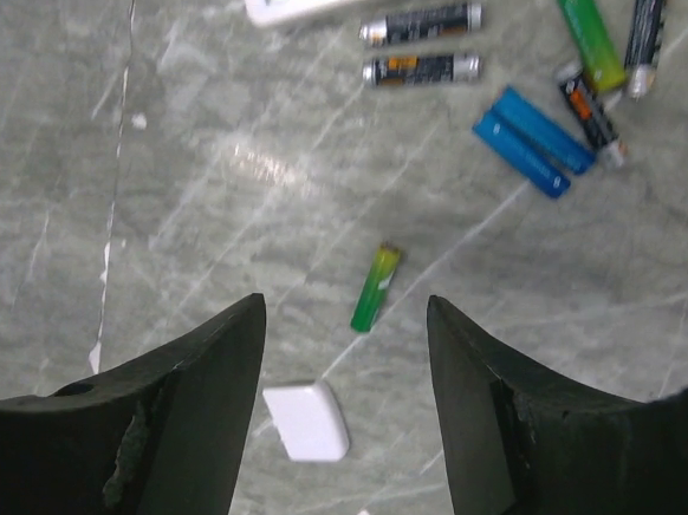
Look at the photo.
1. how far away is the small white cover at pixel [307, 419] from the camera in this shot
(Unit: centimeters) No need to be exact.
Depth: 25 centimeters.
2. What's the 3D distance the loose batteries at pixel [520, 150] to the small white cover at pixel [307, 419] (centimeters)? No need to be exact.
It comes to 17 centimeters.
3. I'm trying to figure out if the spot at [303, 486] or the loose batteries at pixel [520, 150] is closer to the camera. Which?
That's the loose batteries at pixel [520, 150].
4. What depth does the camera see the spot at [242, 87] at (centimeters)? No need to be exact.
Its depth is about 19 centimeters.
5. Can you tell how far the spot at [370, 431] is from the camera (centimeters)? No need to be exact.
It's 25 centimeters away.
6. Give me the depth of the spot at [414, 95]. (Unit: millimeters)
About 179 millimeters from the camera.
